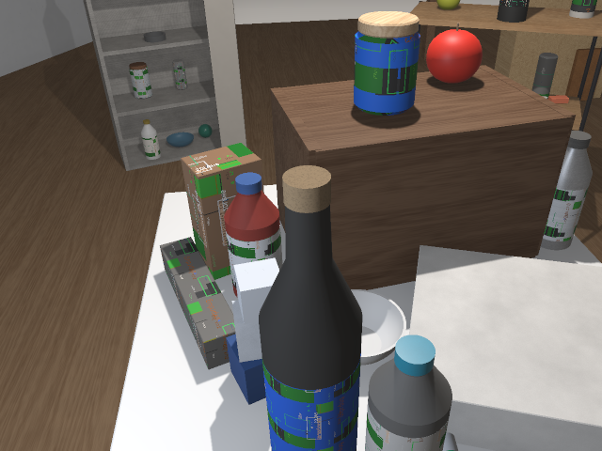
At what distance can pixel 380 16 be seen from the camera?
61.9cm

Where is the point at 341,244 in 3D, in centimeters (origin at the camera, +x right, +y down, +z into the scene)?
(4.9, 2.3, 64.5)

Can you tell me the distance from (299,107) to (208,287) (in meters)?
0.250

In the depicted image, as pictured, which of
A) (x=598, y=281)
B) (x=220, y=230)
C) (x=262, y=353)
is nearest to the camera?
(x=262, y=353)

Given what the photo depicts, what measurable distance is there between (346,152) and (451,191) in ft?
0.500

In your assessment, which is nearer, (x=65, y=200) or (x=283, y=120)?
(x=283, y=120)

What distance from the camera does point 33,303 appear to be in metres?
1.730

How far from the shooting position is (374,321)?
632 mm

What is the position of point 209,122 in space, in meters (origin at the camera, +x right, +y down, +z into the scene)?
(-0.474, -0.533, 2.780)

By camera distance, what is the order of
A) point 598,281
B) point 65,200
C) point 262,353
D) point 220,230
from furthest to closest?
point 65,200, point 220,230, point 598,281, point 262,353

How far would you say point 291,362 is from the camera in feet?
1.206

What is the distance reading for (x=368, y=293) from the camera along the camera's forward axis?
24.97 inches

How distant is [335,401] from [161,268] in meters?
0.424

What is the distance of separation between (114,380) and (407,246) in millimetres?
1084

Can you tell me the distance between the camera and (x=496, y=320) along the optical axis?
1.827 ft

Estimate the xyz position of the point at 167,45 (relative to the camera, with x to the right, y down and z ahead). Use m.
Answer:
(-0.563, -0.762, 2.276)

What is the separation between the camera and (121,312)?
1.680 metres

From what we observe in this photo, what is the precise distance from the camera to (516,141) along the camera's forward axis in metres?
0.627

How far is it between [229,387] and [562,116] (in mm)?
492

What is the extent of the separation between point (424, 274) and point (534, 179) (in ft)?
0.631

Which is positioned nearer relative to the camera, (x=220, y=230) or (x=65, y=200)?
(x=220, y=230)

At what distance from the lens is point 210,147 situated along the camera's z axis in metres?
2.634
